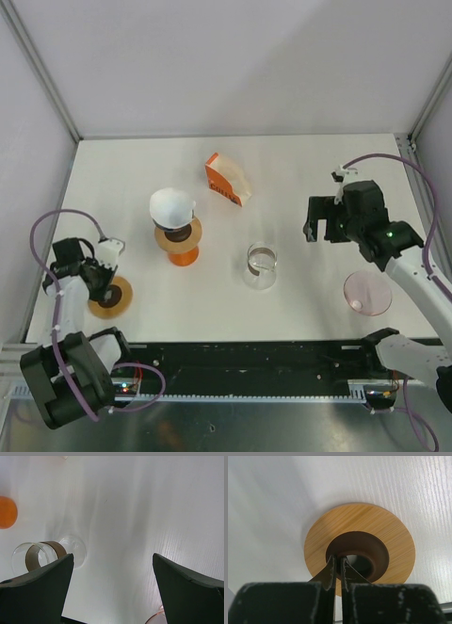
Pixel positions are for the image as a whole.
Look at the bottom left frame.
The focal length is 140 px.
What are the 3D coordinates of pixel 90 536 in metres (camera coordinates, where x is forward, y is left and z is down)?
(0.335, 0.057, -0.011)

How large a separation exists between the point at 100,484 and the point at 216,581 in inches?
12.02

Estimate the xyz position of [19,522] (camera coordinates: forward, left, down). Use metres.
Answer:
(0.376, 0.262, -0.053)

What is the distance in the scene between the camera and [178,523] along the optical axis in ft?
0.953

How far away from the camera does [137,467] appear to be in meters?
0.303

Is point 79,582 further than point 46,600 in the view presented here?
Yes

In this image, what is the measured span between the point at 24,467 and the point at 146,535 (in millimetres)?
368

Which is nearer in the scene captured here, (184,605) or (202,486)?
(184,605)

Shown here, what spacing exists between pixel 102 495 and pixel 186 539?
0.696 feet

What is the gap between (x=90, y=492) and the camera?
32.9cm

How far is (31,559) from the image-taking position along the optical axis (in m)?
0.253

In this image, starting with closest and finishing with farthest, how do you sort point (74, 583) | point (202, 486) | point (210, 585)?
point (210, 585)
point (202, 486)
point (74, 583)

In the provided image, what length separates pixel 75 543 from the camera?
34.4 cm

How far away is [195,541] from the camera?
0.936 ft

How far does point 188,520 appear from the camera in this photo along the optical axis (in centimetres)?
28.6

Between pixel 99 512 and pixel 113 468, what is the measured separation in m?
0.106

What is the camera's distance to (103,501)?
0.323m

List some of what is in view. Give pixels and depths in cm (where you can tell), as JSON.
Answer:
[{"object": "pink saucer", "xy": [157, 618], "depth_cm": 22.0}, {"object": "brown band", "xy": [45, 555]}]
